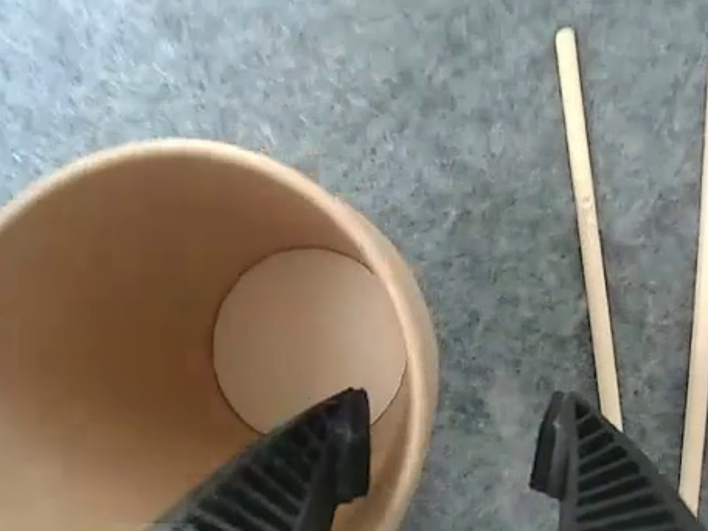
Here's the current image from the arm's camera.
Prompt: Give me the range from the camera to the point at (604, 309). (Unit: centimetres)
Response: Approximately 19.6 centimeters

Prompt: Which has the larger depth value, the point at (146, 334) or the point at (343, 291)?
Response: The point at (343, 291)

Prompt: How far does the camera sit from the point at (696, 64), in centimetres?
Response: Approximately 19.8 centimeters

